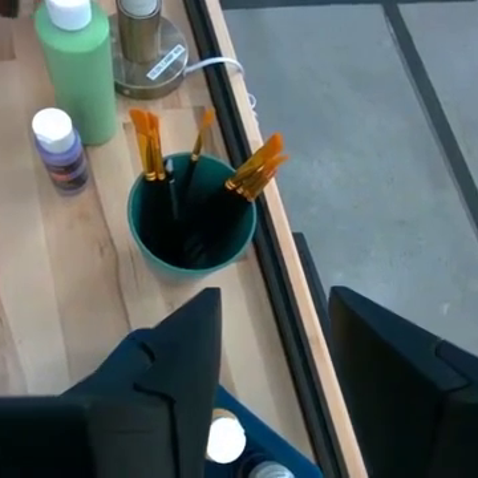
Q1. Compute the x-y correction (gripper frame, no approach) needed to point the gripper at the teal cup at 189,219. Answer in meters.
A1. left 0.05 / down 0.05

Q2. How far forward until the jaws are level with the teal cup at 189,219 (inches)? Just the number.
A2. 9

